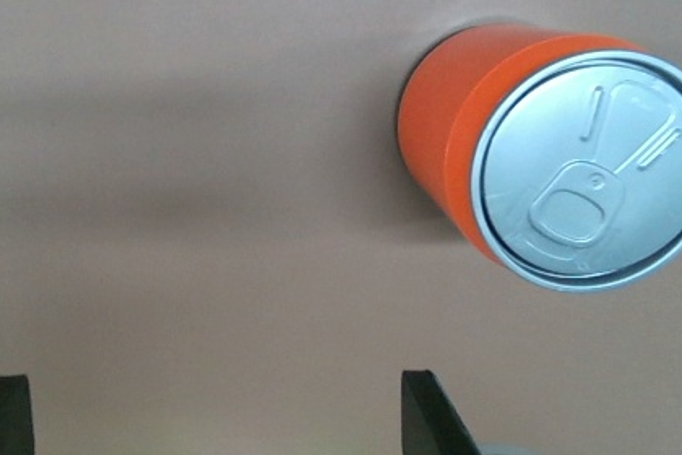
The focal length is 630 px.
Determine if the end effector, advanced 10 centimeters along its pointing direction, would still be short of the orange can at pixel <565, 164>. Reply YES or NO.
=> YES
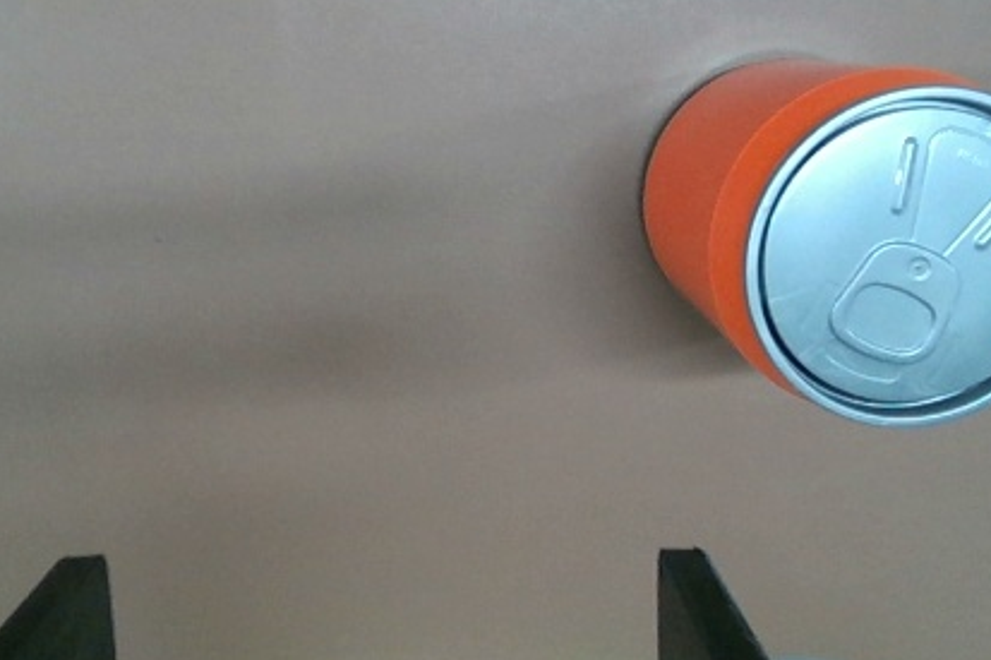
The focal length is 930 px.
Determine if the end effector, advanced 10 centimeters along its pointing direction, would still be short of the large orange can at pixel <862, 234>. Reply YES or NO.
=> YES
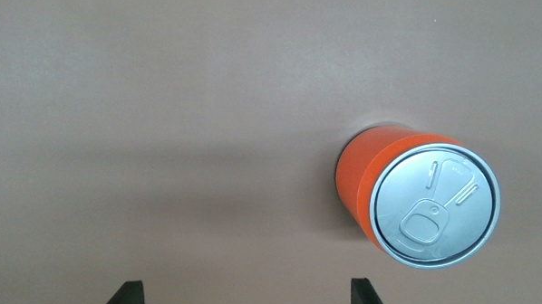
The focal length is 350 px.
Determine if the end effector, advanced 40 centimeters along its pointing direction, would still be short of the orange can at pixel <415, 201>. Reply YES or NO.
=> NO
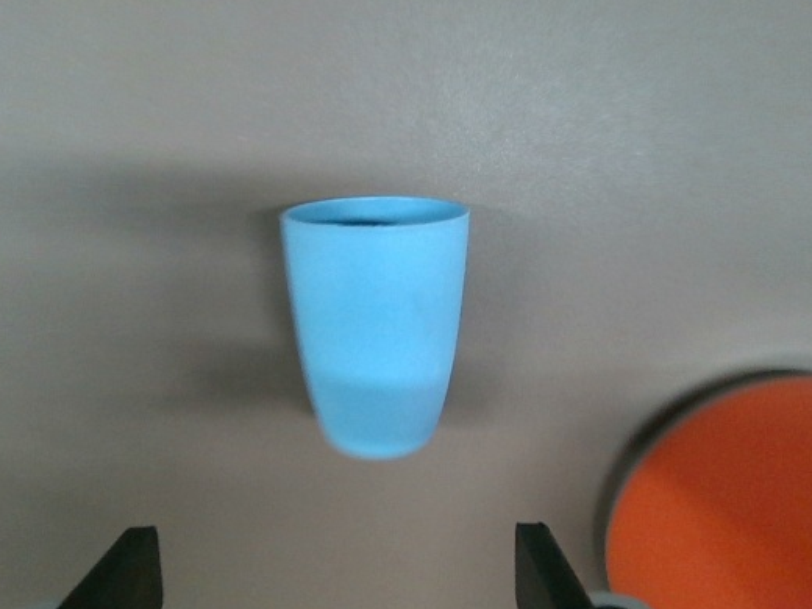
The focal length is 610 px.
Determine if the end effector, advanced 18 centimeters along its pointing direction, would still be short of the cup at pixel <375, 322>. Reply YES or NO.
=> NO
